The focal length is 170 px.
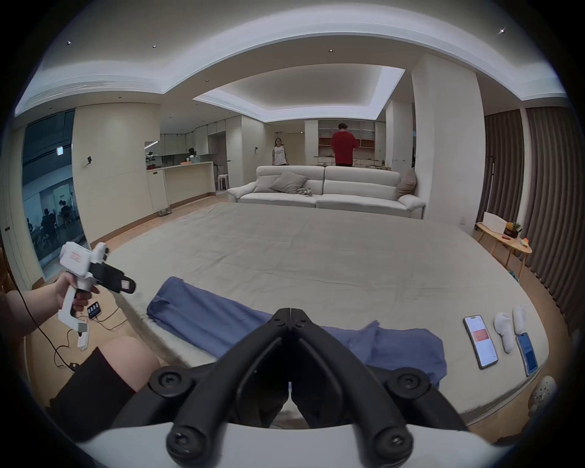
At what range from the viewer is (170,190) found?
3076mm

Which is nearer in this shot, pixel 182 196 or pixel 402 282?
pixel 402 282

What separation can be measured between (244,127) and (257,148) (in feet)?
3.322

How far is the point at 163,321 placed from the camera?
1.017 ft

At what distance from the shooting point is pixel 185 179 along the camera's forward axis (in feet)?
11.306

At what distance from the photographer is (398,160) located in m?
2.990

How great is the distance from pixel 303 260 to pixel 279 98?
485.4 centimetres

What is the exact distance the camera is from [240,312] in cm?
35.0

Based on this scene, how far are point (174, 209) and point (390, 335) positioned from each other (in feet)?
13.656

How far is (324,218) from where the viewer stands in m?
1.006

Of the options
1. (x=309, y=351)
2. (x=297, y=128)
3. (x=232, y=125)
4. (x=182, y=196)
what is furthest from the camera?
(x=297, y=128)

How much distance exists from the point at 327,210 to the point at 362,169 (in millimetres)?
1579

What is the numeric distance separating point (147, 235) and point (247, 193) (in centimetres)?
178.6

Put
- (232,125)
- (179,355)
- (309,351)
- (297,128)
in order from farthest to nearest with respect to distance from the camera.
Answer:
1. (297,128)
2. (232,125)
3. (179,355)
4. (309,351)

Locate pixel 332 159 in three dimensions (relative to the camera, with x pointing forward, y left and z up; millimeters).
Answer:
(5369, -1335, 2506)

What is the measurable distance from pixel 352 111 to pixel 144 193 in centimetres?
583.3

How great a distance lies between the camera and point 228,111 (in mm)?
3627

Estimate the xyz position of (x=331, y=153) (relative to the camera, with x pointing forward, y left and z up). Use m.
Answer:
(5.403, -1.315, 2.743)

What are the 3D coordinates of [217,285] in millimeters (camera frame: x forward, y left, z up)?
(459, 219, -147)

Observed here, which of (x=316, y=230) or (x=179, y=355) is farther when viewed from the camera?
(x=316, y=230)

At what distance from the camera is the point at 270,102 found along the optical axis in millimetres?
3903

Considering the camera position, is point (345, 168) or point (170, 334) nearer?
point (170, 334)

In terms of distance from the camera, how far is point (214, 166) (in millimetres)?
5385
